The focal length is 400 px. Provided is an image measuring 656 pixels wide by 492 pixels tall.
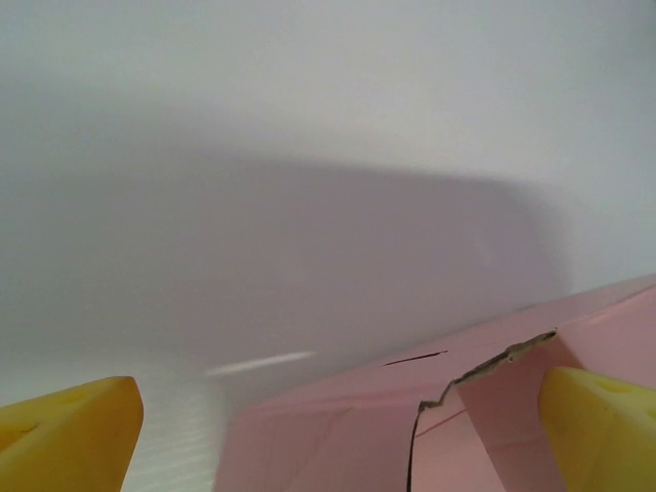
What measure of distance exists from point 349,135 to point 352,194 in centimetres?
3.6

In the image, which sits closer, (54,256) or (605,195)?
(54,256)

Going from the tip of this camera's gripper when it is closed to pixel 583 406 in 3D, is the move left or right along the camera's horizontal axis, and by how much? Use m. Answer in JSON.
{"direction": "right", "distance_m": 0.048}

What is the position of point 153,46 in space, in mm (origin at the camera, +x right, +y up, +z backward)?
(-79, 91, -182)

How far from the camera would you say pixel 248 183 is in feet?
0.62

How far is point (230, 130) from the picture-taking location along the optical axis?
0.629 feet

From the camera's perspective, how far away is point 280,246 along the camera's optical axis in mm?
191

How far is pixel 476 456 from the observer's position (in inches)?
8.42

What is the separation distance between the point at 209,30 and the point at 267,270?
123 millimetres

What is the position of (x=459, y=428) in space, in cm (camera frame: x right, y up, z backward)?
(7.1, -9.7, -21.2)

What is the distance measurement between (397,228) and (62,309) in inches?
6.51

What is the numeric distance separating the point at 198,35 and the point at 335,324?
15.6 centimetres

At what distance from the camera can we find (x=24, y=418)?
0.07 m

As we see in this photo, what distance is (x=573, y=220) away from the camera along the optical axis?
33.3 centimetres

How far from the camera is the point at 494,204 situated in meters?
0.28

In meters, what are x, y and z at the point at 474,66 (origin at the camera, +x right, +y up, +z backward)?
(0.116, 0.140, -0.312)

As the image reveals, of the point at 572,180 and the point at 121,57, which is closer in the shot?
the point at 121,57

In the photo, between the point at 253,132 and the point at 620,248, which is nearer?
the point at 253,132

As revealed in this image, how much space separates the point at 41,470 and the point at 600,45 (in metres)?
0.59

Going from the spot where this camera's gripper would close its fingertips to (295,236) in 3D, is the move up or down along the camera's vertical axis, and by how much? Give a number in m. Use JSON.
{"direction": "up", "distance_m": 0.039}

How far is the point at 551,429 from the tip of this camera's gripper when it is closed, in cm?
4.9

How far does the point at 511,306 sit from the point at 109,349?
9.32 inches

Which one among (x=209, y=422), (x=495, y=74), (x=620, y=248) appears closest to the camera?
(x=209, y=422)

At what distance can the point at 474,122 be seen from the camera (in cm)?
29.4

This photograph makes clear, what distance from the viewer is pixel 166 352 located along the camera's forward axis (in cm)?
15.5

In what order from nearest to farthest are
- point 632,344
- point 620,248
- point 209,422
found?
1. point 632,344
2. point 209,422
3. point 620,248

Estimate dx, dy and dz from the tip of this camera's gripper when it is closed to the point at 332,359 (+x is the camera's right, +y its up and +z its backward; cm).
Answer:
(0.2, -1.9, -9.8)
